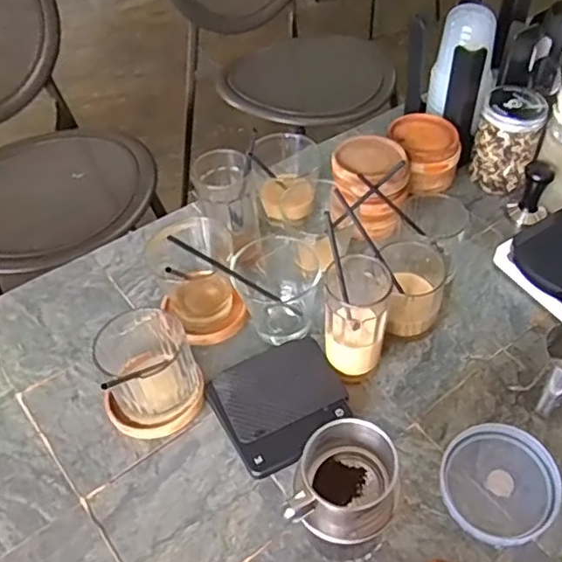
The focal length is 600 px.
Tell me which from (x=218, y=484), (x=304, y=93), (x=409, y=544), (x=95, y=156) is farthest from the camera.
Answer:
(x=304, y=93)

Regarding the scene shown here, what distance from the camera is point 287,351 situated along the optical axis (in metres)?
0.69

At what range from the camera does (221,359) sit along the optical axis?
70.8cm

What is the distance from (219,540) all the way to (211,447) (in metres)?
0.09

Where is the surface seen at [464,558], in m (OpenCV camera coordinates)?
(0.173, 0.261, 0.539)

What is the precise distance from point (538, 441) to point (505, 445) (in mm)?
34

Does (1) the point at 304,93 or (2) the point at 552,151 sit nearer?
(2) the point at 552,151

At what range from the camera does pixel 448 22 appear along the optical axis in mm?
807

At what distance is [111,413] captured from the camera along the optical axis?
0.66 meters

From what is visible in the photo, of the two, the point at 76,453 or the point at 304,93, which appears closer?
the point at 76,453

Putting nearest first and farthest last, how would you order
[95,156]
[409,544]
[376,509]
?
[376,509] → [409,544] → [95,156]

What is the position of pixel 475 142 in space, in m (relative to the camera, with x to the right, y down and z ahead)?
(0.288, -0.206, 0.853)

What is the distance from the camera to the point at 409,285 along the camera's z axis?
2.347ft

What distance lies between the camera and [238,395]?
645 millimetres

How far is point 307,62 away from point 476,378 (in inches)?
52.70

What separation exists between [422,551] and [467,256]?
39.4 cm

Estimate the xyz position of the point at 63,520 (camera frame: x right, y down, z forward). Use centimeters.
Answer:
(-19.9, 22.5, 59.8)

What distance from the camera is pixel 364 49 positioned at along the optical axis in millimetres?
1728

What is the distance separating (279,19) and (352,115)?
35.2 cm

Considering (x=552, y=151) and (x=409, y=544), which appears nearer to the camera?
(x=409, y=544)

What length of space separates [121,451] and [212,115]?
2.31m

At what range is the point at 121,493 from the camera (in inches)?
24.02

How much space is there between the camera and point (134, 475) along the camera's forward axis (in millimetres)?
621
